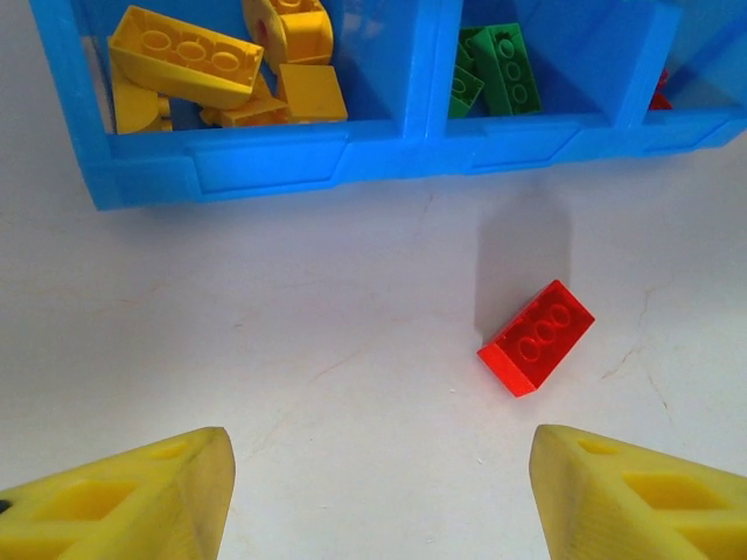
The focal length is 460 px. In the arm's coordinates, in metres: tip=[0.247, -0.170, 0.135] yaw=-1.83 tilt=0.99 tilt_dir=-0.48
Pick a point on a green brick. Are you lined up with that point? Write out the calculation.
Green brick: pixel (498, 49)
Going straight down, the gripper lands at: (291, 493)
Offset right in the picture ≈ 0.110 m
Offset up in the picture ≈ 0.274 m
Picture right, in the arm's axes = (cos(yaw), sin(yaw)) = (cos(-1.83), sin(-1.83)) = (-0.256, -0.967)
Picture up, in the arm's axes = (-sin(yaw), cos(yaw)) = (0.967, -0.256)
Move = offset right × picture right + offset up × picture up = 0.110 × (-0.256, -0.967) + 0.274 × (0.967, -0.256) = (0.237, -0.177) m
Target = tip + move = (0.247, -0.170) + (0.237, -0.177) = (0.484, -0.347) m
Length of the move = √(0.237² + (-0.177)²) = 0.296 m
Lined up (within 0.02 m)? 0.296 ≥ 0.02, so no
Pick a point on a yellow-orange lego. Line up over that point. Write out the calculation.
Yellow-orange lego: pixel (172, 57)
Going straight down, the gripper lands at: (291, 493)
Offset right in the picture ≈ -0.080 m
Offset up in the picture ≈ 0.182 m
Picture right, in the arm's axes = (cos(yaw), sin(yaw)) = (cos(-1.83), sin(-1.83)) = (-0.256, -0.967)
Picture up, in the arm's axes = (-sin(yaw), cos(yaw)) = (0.967, -0.256)
Move = offset right × picture right + offset up × picture up = -0.080 × (-0.256, -0.967) + 0.182 × (0.967, -0.256) = (0.196, 0.031) m
Target = tip + move = (0.247, -0.170) + (0.196, 0.031) = (0.443, -0.139) m
Length of the move = √(0.196² + 0.031²) = 0.198 m
Lined up already (within 0.02 m)? 0.198 ≥ 0.02, so no
